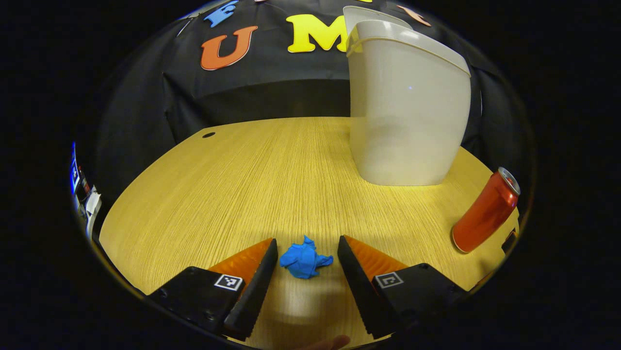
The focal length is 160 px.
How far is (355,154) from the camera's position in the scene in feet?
0.855

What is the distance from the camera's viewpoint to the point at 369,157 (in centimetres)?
20.3

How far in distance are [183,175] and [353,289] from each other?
35.4cm

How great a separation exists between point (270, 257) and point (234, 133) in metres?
0.455

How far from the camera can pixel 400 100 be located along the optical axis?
0.137 metres

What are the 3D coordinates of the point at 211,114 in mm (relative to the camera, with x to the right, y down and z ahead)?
(-426, -316, 534)

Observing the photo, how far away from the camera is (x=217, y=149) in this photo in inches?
13.64

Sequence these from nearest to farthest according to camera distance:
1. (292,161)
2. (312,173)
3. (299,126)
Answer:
(312,173) → (292,161) → (299,126)

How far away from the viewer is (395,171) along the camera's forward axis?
20.3 centimetres

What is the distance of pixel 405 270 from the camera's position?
6.6 cm

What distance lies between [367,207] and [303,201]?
0.084 metres

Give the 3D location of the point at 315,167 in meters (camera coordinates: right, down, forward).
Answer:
(0.012, -0.020, 0.262)

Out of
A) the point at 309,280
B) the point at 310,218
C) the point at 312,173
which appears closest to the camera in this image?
the point at 309,280

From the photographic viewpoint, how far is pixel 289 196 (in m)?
0.206

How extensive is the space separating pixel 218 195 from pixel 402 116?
11.11 inches

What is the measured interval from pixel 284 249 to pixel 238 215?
0.258 ft

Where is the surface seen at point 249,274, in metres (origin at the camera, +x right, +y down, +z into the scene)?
(-0.040, 0.074, 0.081)

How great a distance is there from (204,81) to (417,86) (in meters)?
0.747

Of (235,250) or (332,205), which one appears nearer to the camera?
(235,250)

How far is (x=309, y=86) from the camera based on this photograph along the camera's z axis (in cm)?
48.2

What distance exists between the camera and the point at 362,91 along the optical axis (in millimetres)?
165

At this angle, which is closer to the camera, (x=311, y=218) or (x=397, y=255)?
(x=397, y=255)

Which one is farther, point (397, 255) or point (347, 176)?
point (347, 176)
